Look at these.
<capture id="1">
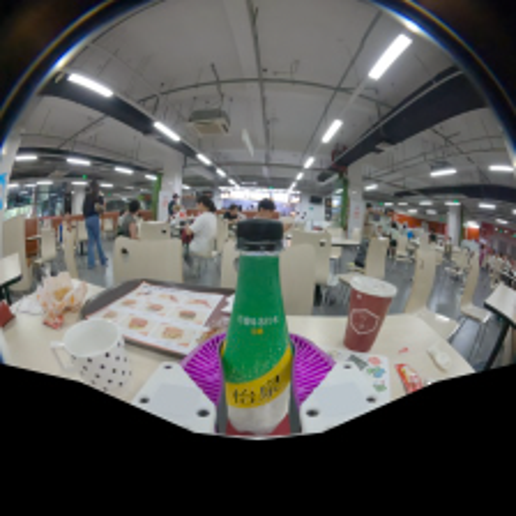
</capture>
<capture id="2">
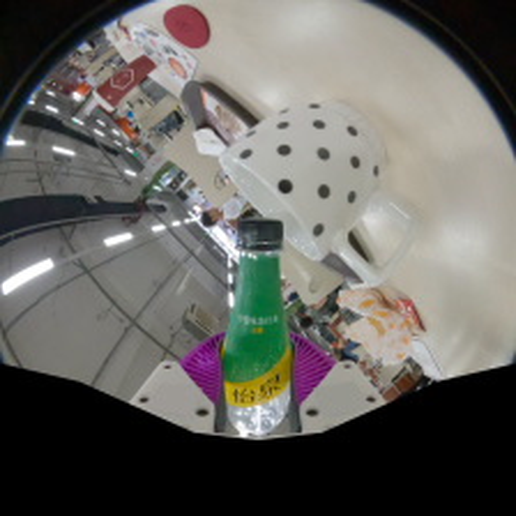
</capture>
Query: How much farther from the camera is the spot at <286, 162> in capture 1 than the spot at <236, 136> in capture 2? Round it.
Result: 6.45 metres
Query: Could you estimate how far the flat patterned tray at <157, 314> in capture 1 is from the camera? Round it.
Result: 0.38 metres
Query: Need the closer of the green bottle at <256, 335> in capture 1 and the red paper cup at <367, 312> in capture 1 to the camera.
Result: the green bottle
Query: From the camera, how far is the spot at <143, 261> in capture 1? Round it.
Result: 0.71 metres
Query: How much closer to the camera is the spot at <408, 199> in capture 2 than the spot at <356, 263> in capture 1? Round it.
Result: 2.19 metres
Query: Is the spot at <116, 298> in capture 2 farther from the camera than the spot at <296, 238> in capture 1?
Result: yes
